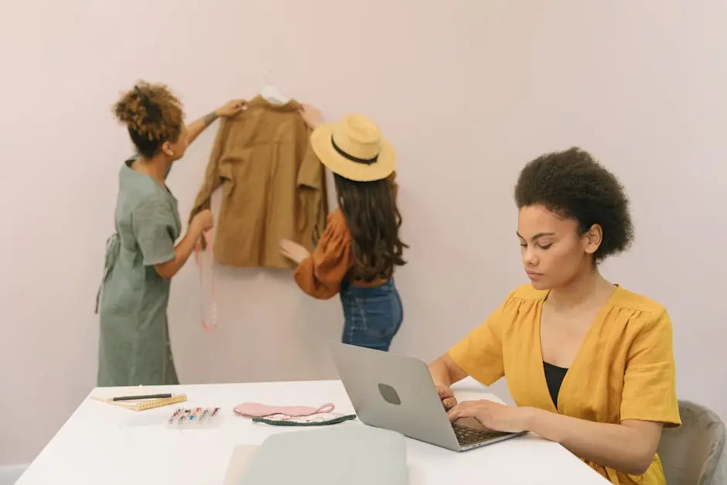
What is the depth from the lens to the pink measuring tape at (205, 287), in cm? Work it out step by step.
Edges: (204, 235), (210, 331)
Real size across the view: about 36.5 cm
Size in the image = sqrt((210 - 204)^2 + (331 - 235)^2) = 96 px
Focal length: about 700 px
Distance from the camera = focal length * real size / size in the image = 700 * 36.5 / 96 = 266.1 cm
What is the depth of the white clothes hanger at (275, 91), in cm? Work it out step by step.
Edges: (264, 73), (287, 103)
Real size across the view: about 14.0 cm
Size in the image = sqrt((287 - 264)^2 + (103 - 73)^2) = 38 px
Distance from the camera = focal length * real size / size in the image = 700 * 14.0 / 38 = 257.9 cm
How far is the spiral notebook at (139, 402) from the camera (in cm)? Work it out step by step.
Edges: (93, 398), (186, 395)
Real size across the view: about 21.6 cm
Size in the image = sqrt((186 - 93)^2 + (398 - 395)^2) = 93 px
Distance from the camera = focal length * real size / size in the image = 700 * 21.6 / 93 = 162.6 cm
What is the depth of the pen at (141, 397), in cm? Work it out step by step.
Edges: (112, 399), (172, 395)
Real size across the view: about 14.3 cm
Size in the image = sqrt((172 - 112)^2 + (399 - 395)^2) = 60 px
Distance from the camera = focal length * real size / size in the image = 700 * 14.3 / 60 = 166.8 cm
